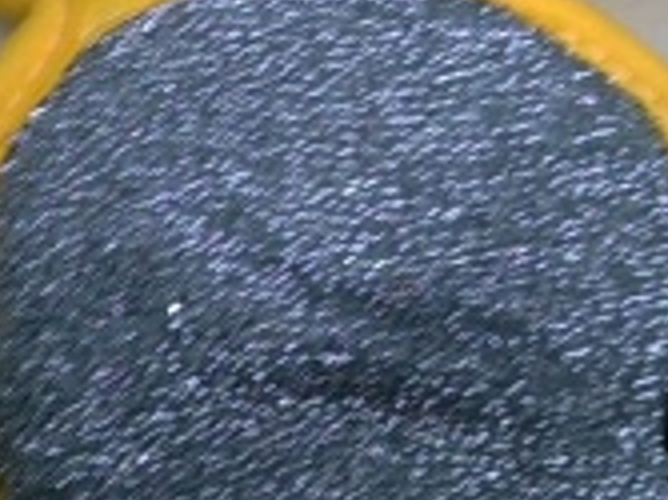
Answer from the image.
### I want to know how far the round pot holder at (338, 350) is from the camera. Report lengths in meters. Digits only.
0.119

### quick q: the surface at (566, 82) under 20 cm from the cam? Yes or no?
yes

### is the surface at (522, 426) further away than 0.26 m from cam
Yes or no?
no

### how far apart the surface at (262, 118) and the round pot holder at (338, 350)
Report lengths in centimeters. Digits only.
3.3

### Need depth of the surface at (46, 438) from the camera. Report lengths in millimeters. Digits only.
111

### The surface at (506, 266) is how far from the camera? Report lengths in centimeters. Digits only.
12.5

